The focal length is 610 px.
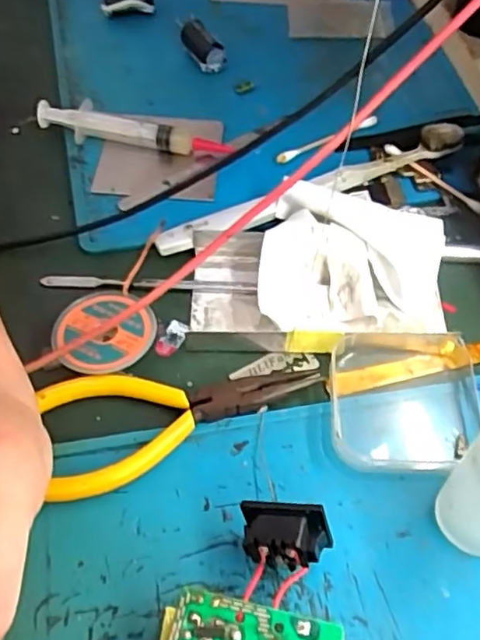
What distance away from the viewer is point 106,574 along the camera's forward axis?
0.227 metres

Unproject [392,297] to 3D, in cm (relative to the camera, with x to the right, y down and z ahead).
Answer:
(7.7, -1.1, 30.5)

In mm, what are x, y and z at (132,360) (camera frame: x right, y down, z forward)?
(-47, 18, 274)

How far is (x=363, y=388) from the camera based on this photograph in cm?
27.5

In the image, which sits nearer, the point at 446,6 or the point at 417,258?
the point at 417,258

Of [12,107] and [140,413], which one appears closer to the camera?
[140,413]

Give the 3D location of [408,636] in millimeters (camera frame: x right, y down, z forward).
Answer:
(62, 116, 212)

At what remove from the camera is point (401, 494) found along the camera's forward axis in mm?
244

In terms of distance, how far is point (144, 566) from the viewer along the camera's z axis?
0.228 meters

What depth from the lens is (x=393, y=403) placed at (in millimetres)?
268

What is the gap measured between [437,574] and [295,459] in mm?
72

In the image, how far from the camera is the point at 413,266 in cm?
30.8

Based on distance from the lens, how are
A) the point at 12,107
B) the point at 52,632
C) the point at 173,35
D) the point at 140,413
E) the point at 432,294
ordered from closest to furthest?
1. the point at 52,632
2. the point at 140,413
3. the point at 432,294
4. the point at 12,107
5. the point at 173,35

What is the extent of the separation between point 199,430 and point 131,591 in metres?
0.070

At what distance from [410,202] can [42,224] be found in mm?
198

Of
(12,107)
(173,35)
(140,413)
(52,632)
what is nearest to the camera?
(52,632)

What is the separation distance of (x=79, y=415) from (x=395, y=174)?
8.47 inches

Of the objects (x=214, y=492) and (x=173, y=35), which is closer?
(x=214, y=492)

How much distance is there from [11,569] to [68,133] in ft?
0.953

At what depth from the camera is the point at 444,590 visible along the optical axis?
221mm

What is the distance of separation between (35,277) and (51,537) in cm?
13.6

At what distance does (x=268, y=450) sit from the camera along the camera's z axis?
25.7 centimetres

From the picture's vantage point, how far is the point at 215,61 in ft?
1.333
